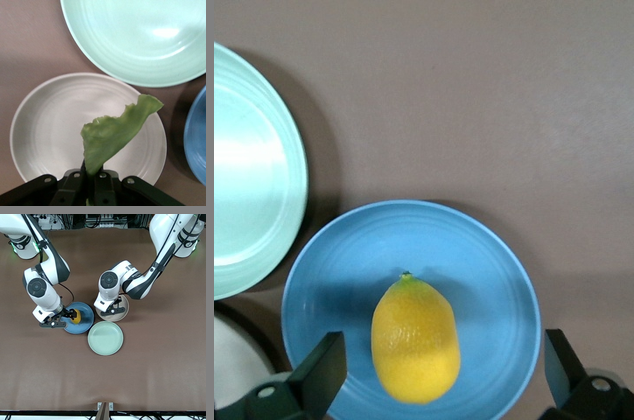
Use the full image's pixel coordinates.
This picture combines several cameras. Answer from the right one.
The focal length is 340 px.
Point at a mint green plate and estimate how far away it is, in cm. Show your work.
Position in the image: (240, 165)
Edge pixels: (247, 62), (247, 289)
Size in the image = 289 − 62 = 227 px
Real size ≈ 16.1 cm
Depth = focal length × real size ÷ size in the image = 340 × 16.1 ÷ 227 = 24.1 cm
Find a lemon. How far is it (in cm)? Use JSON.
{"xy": [414, 340], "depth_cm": 21.1}
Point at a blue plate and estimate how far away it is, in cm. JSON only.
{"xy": [475, 262], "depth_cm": 25.5}
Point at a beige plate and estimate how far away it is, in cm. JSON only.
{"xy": [216, 367], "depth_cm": 28.0}
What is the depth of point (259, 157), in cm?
25.7
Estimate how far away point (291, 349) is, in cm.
25.9
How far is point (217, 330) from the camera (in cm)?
27.2
